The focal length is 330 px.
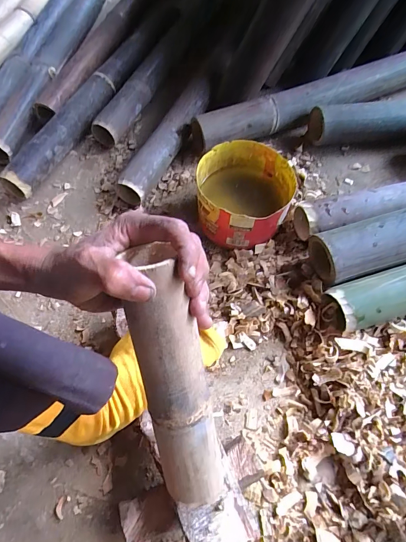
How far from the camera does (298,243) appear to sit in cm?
55.8

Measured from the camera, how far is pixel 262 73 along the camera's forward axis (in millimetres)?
612

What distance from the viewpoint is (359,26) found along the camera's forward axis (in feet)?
2.00

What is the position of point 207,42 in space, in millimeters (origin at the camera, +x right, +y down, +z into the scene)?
(10, -511, 751)

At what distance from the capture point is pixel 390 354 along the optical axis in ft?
1.46

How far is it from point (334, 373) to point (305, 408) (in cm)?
5.9

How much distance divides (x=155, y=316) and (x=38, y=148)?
530 mm

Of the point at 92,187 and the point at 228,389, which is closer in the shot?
the point at 228,389

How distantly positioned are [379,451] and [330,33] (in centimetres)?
68.1

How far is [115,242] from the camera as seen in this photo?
0.795 feet

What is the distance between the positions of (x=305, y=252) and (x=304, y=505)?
344 millimetres

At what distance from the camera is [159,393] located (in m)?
0.26

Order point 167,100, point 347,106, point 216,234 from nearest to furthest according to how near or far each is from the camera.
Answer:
point 216,234 → point 347,106 → point 167,100

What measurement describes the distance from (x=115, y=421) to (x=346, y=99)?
665 millimetres

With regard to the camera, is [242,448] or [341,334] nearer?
[242,448]

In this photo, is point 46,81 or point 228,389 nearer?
point 228,389

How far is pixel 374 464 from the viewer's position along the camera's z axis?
393 millimetres

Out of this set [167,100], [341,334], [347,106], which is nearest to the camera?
[341,334]

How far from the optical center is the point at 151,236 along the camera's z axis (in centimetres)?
24.6

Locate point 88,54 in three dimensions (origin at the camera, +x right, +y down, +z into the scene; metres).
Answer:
(-0.250, -0.472, 0.728)

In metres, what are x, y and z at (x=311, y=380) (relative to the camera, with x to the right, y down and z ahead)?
(0.146, 0.147, 0.450)

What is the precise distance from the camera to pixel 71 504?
0.40 meters

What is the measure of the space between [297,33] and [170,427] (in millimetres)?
648
